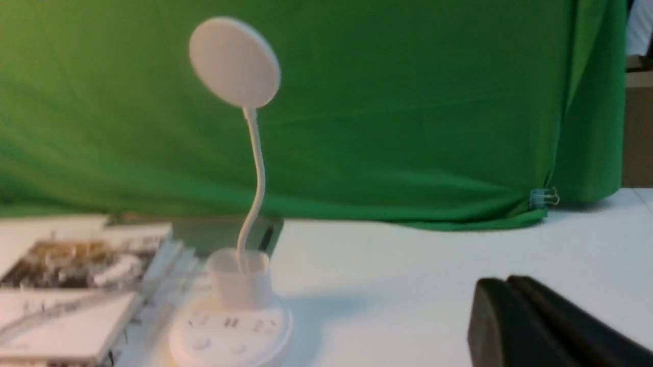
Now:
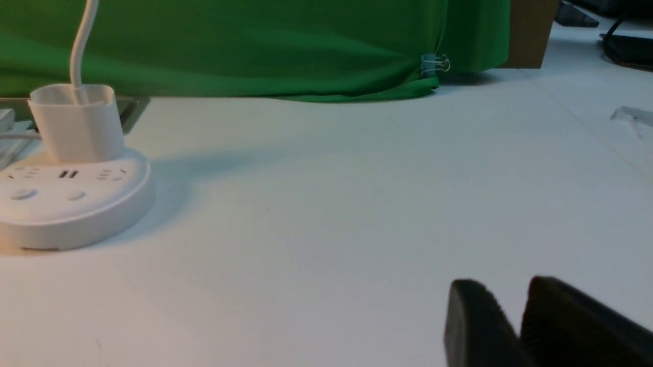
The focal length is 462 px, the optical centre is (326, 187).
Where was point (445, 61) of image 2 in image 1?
[554, 195]
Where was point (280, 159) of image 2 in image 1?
[396, 302]
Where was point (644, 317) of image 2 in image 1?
out of view
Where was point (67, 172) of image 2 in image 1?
[230, 320]
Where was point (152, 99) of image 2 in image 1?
[285, 220]
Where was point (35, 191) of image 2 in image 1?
[209, 342]
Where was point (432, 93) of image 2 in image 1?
[541, 221]
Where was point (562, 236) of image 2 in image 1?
out of view
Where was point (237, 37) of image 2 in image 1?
[358, 174]
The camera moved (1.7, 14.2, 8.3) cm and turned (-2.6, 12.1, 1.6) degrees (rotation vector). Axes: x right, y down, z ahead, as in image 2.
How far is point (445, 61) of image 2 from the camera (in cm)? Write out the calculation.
Same point in image 1: (554, 195)
Lens distortion: small
Corrected for the turn = (554, 195) rotated by (2.6, -12.1, -1.6) degrees = (443, 170)
Shift in y = 170 - 61 = 109 px
Pixels from centre = 170 - 187 = -17 px
Depth = (focal length * move down - pixels from centre * move ahead) / shift = (462 * 14.2 - (-17) * 8.3) / 109 = (6560.4 - (-141.1)) / 109 = 6701.5 / 109 = 61.5 cm
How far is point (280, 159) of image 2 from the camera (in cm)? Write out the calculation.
Same point in image 1: (396, 302)
Lens distortion: small
Corrected for the turn = (396, 302) rotated by (2.6, -12.1, -1.6) degrees = (300, 278)
Shift in y = 278 - 159 = 119 px
Pixels from centre = 278 - 187 = 91 px
Depth = (focal length * move down - pixels from centre * move ahead) / shift = (462 * 14.2 - 91 * 8.3) / 119 = (6560.4 - 755.3) / 119 = 5805.1 / 119 = 48.8 cm
